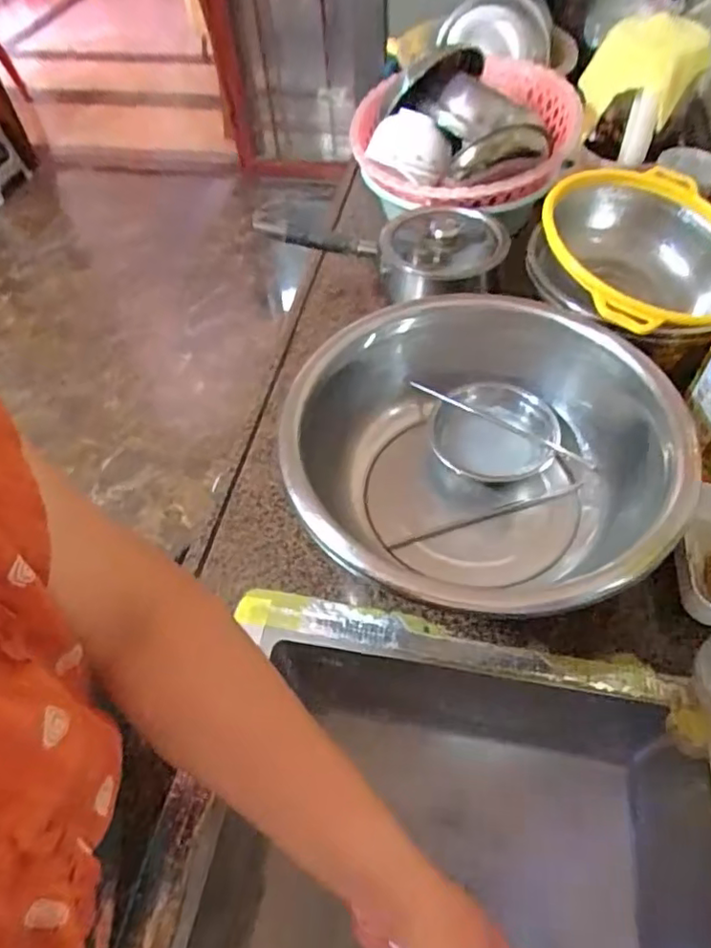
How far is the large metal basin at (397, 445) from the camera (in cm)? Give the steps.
Edge pixels: (277, 456), (700, 456)
Physical size: about 43.6 cm
Size in the image = 700 - 277 = 423 px
Focal length: about 600 px
Distance from the camera = focal length * physical size / size in the image = 600 * 43.6 / 423 = 61.8 cm
